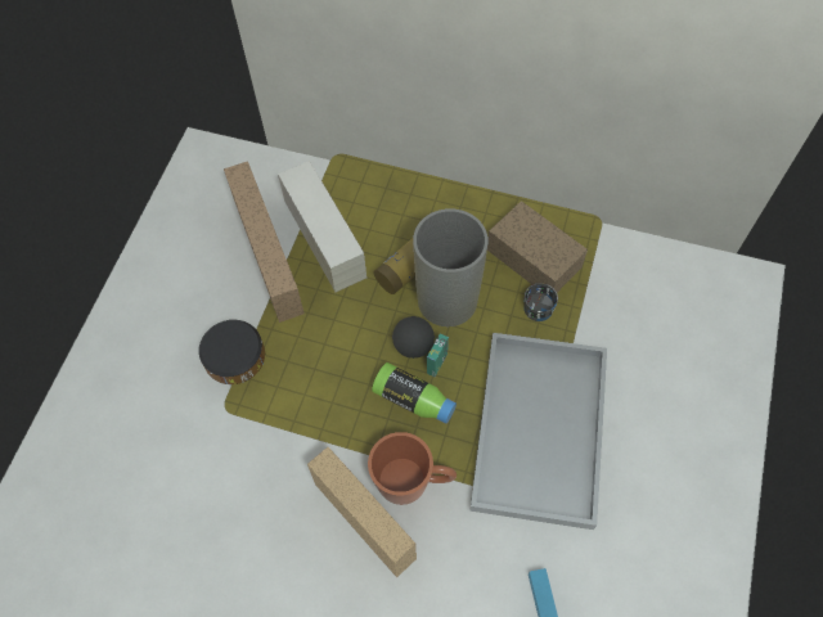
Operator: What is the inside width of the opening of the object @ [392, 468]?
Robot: 70 mm
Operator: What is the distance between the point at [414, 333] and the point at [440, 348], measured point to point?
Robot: 40 mm
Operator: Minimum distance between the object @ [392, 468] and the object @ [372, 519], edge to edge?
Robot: 14 mm
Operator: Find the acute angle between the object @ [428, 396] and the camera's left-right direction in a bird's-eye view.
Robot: 29 degrees
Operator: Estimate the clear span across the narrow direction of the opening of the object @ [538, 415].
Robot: 142 mm
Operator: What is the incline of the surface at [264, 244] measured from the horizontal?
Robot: 0 degrees
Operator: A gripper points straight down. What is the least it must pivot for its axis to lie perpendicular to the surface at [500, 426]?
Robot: 0 degrees
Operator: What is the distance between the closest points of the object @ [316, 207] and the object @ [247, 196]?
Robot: 33 mm
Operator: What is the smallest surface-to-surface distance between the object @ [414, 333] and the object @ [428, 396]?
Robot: 20 mm
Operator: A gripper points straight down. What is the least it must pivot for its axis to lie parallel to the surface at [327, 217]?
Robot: 90 degrees
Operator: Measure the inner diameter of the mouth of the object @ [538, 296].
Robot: 43 mm
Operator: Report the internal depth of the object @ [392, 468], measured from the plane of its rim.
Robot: 68 mm
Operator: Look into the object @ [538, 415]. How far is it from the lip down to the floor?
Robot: 17 mm
